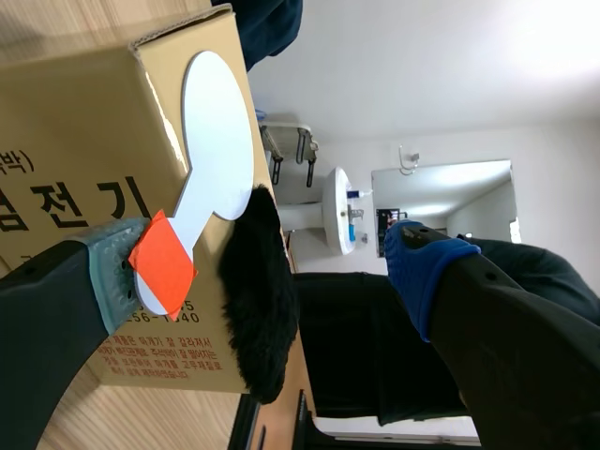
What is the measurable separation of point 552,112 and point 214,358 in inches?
94.16

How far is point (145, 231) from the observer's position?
104 mm

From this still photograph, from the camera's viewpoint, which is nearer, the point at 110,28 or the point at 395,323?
the point at 110,28

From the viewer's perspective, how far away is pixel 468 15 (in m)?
1.266

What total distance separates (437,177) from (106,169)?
2.476 meters

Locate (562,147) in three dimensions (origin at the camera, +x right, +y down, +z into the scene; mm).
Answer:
(1514, -443, 2130)

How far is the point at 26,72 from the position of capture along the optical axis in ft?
0.352

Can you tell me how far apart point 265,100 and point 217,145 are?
181.5cm

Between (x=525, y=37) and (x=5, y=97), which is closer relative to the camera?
(x=5, y=97)

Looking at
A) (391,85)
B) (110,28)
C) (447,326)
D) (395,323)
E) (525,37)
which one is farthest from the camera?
(391,85)

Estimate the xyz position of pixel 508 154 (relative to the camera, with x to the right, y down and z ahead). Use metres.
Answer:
(1.231, -0.417, 2.206)

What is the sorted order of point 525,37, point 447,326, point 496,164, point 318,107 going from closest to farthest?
point 447,326 < point 525,37 < point 318,107 < point 496,164

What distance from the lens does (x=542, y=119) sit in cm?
207.4

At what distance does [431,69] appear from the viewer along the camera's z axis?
1596 mm

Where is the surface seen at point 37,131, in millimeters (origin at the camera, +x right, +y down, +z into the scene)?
(-88, -30, 119)

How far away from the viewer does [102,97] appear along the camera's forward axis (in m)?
0.108

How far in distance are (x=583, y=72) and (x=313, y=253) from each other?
1.698 m

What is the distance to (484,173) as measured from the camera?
232.7 cm

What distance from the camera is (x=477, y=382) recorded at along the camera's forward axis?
0.277 feet

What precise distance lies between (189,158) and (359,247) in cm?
230.8

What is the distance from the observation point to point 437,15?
1.270 m

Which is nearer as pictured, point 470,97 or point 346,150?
point 470,97

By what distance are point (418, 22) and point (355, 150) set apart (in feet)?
3.811
